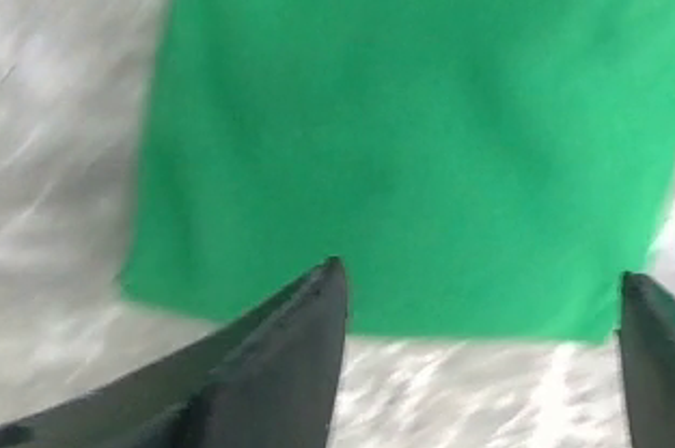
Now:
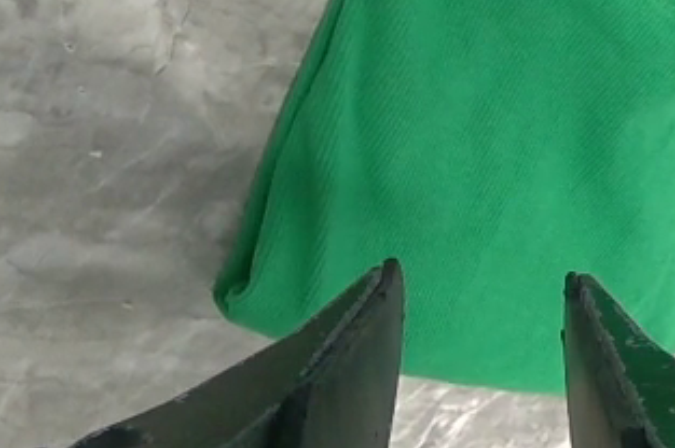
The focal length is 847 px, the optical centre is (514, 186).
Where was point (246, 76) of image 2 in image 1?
[104, 65]
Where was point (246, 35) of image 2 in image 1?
[93, 24]
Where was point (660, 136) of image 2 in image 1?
[563, 68]
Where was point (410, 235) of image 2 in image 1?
[304, 201]
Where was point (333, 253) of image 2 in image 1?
[218, 227]
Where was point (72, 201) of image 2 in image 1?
out of view
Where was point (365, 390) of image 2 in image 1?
on the gripper
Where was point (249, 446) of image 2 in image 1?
on the gripper
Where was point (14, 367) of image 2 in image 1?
out of view
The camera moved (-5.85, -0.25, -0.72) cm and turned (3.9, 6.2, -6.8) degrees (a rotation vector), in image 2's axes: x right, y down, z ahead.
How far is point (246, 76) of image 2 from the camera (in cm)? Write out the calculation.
Match in image 1: (104, 65)
Lens distortion: small
Corrected for the turn = (104, 65) rotated by (-3.9, -6.2, 6.8) degrees = (4, 62)
Disparity in x = 4 − 246 = -242 px
Pixels from centre = 4 − 514 = -510 px
Depth = (focal length × move right − pixels from centre × move ahead) / disparity = (847 × (-5.85) − (-510) × (-0.72)) / (-242) = (-4954.95 − 367.2) / (-242) = -5322.15 / (-242) = 22.0 cm
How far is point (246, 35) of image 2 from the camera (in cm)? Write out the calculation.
Match in image 1: (93, 24)
Lens distortion: small
Corrected for the turn = (93, 24) rotated by (-3.9, -6.2, 6.8) degrees = (-1, 19)
Disparity in x = -1 − 246 = -247 px
Pixels from centre = -1 − 514 = -515 px
Depth = (focal length × move right − pixels from centre × move ahead) / disparity = (847 × (-5.85) − (-515) × (-0.72)) / (-247) = (-4954.95 − 370.8) / (-247) = -5325.75 / (-247) = 21.6 cm
